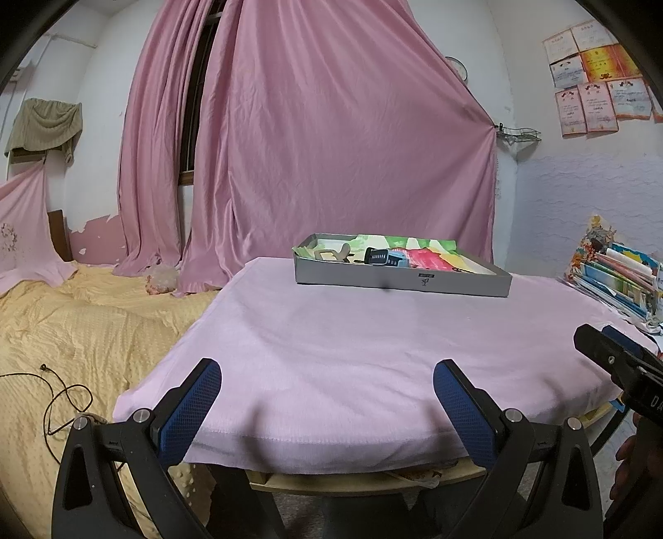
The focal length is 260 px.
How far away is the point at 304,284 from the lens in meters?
0.35

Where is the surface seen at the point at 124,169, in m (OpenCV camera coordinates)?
(-1.328, -0.776, 1.124)

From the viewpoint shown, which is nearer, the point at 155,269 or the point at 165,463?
the point at 165,463

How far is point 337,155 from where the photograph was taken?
3.486ft

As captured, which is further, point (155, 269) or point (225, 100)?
point (155, 269)

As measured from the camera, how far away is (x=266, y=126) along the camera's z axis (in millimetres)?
976

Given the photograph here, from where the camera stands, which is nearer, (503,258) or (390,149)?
(390,149)

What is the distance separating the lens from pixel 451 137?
3.362 feet

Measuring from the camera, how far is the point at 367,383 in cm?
16.9

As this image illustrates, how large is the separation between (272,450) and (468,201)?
52.73 inches

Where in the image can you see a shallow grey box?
(397, 281)

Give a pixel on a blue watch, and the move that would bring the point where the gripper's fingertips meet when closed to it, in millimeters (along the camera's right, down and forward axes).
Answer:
[385, 257], offset (76, -76, 203)

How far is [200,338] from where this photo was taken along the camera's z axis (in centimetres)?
20.5

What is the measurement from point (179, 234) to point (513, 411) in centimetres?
159.6

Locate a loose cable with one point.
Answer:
(68,391)

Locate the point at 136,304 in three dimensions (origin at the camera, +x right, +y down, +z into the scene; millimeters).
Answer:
(-865, 73, 906)

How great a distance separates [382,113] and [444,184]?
468 millimetres

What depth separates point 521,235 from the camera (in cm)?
117.2

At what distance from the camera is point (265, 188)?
3.443 feet

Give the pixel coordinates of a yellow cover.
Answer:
(83, 331)

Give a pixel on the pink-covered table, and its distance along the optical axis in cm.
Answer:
(352, 344), 21.7 cm

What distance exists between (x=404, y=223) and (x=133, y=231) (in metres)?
1.70
